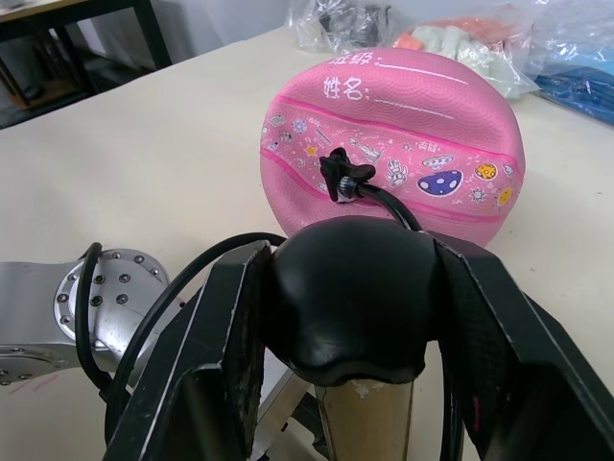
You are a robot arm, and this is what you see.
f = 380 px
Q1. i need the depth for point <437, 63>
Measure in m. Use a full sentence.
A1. From the viewpoint of this photo, point <437, 63> is 0.232 m away.

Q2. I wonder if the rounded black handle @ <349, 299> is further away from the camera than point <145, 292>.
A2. No

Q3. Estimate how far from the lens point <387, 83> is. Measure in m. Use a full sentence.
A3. The range from the camera to point <387, 83> is 0.226 m.

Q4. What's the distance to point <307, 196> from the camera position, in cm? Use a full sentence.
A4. The estimated depth of point <307, 196> from the camera is 25.9 cm.

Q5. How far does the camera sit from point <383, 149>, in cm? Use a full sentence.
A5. Point <383, 149> has a depth from the camera of 24.1 cm.

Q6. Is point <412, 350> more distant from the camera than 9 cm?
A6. No

